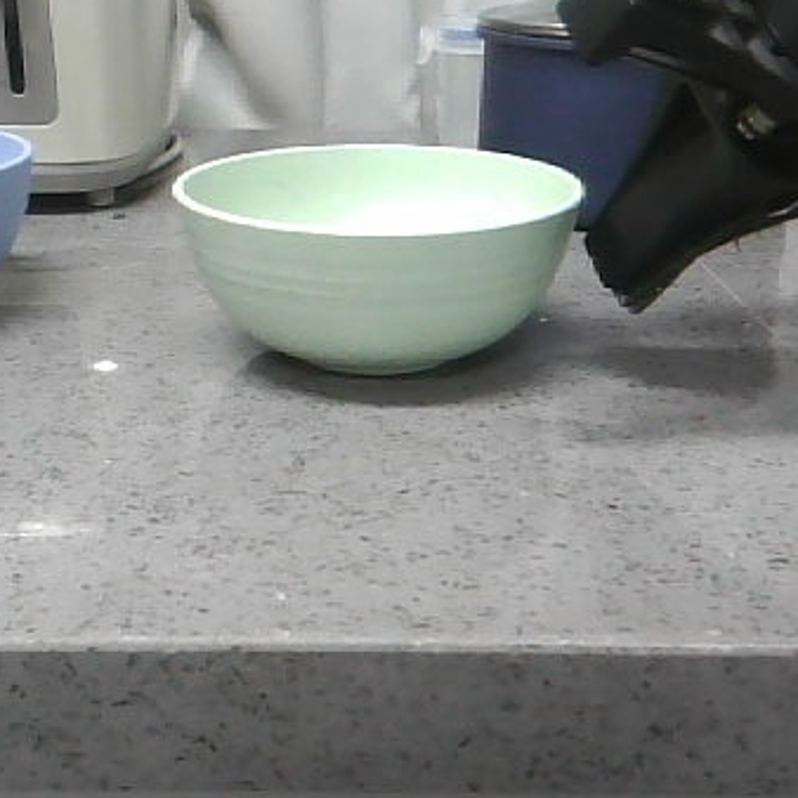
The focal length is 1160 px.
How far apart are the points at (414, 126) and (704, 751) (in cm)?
65.8
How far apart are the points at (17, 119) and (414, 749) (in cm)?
41.5
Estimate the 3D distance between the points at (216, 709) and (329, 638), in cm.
3.0
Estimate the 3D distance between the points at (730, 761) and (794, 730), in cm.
1.5
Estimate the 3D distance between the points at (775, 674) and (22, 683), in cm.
16.0
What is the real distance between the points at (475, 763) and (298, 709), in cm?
4.1
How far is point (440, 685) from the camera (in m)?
0.245
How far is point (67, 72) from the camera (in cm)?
55.3
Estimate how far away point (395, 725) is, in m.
0.250
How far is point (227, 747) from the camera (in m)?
0.253
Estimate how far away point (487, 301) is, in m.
0.346
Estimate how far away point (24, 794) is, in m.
0.283
